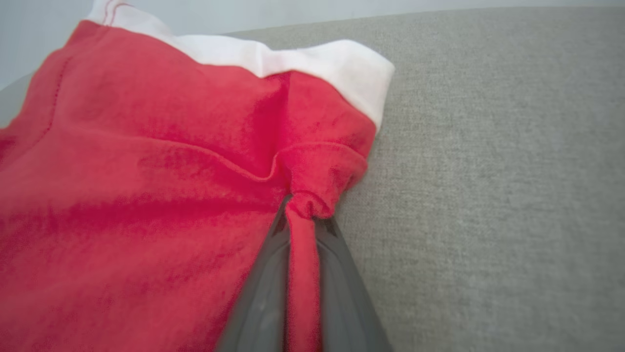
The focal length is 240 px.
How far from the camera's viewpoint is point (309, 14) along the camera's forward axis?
369mm

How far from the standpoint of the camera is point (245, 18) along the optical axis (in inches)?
15.43

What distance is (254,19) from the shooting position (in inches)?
15.39

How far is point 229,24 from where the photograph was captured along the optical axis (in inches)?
15.91
